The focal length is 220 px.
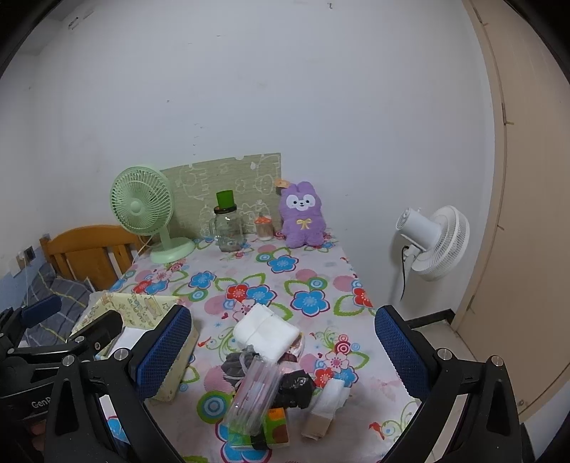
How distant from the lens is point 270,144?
2.227 ft

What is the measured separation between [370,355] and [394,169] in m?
0.683

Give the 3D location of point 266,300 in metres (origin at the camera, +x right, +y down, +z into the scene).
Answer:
(-0.036, 0.120, 0.459)

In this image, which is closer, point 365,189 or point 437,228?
point 437,228

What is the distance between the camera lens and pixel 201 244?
29.51 inches

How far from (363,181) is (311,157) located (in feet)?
0.686

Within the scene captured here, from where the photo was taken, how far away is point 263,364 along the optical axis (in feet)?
0.803

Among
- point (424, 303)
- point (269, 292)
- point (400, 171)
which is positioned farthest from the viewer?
point (424, 303)

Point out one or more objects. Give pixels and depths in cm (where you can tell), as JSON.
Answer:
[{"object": "folded white cloth", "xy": [265, 331], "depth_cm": 31.2}, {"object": "purple plush rabbit", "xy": [303, 216], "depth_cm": 65.8}, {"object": "clear plastic case", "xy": [255, 392]}]

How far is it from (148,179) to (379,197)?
0.778 metres

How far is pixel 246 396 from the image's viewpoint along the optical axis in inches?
8.15

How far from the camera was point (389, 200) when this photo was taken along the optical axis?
771mm

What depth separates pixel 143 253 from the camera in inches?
28.41

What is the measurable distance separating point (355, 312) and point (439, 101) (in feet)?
2.946

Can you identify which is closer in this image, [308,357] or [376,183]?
[308,357]

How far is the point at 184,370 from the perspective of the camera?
0.962 feet

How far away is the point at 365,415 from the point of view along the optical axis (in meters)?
0.210

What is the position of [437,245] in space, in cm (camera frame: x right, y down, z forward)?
(51.8, 0.5, 60.7)
